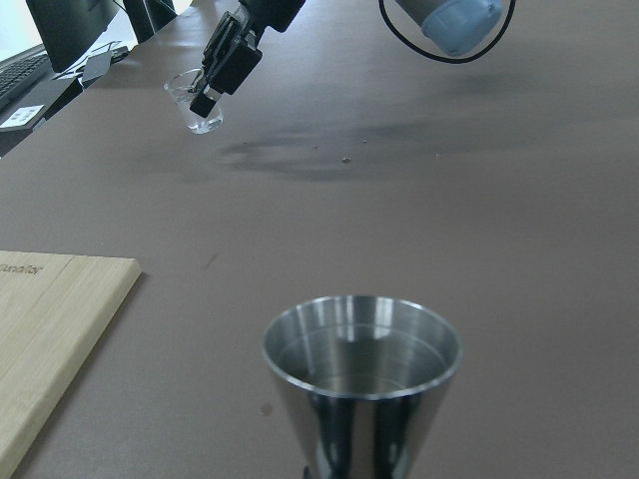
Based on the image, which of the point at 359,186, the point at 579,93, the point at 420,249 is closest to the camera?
the point at 420,249

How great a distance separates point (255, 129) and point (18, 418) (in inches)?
16.95

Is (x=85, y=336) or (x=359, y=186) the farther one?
(x=359, y=186)

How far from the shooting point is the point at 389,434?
164 mm

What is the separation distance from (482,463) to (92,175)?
1.729 ft

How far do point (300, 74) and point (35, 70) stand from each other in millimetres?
767

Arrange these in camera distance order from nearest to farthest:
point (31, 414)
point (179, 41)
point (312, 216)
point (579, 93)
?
point (31, 414)
point (312, 216)
point (579, 93)
point (179, 41)

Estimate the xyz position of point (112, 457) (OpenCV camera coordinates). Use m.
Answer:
(-0.134, 0.139, 0.298)

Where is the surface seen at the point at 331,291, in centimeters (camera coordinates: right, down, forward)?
(1.0, 4.2, 38.8)

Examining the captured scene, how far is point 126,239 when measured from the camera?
18.42 inches

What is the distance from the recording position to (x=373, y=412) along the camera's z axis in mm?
150

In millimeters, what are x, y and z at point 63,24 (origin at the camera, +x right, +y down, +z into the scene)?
(-444, -377, 799)

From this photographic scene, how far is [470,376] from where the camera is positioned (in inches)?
12.46

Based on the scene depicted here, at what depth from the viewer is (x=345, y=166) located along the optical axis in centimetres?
53.2

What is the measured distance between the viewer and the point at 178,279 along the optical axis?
41.6cm

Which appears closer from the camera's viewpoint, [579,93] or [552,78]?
[579,93]

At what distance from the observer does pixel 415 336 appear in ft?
0.62

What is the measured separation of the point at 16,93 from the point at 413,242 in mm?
1034

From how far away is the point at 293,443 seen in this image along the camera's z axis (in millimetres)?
293

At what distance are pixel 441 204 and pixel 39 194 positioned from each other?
46.5 centimetres

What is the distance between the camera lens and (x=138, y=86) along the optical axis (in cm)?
78.4

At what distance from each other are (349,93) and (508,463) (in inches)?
21.32

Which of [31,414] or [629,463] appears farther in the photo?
[31,414]
